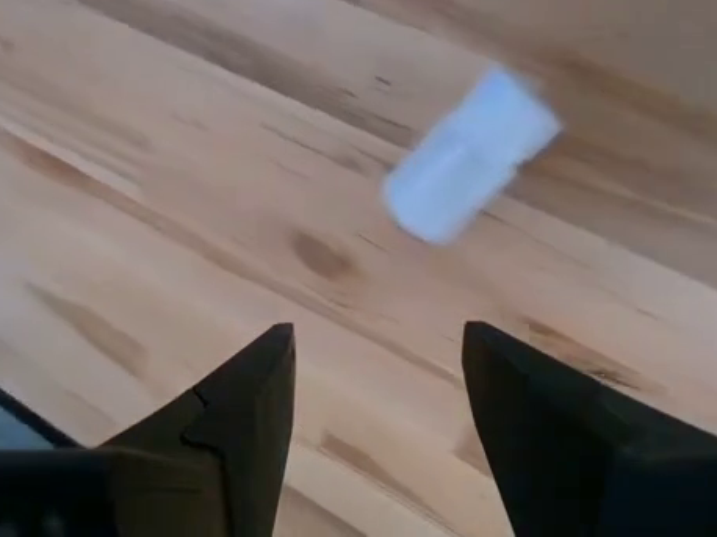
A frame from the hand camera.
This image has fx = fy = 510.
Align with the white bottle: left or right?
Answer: right
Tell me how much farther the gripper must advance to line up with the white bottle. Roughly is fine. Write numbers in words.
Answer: three inches
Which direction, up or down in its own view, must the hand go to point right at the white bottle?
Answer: up
